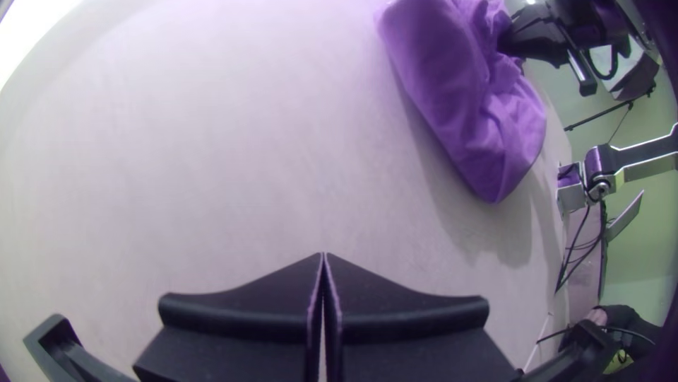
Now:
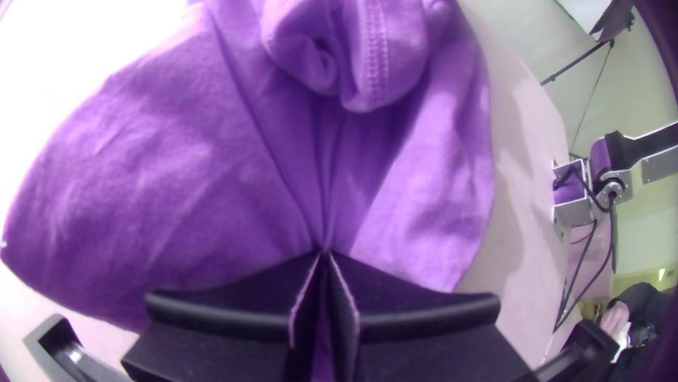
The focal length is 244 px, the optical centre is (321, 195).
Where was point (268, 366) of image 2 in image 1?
on the gripper
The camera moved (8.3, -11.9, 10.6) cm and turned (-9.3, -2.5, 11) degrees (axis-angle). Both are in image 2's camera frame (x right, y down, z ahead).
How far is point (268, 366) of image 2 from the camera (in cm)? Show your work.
Match in image 1: it moves with the camera, so can't triangulate
Depth ≈ 3.2 cm
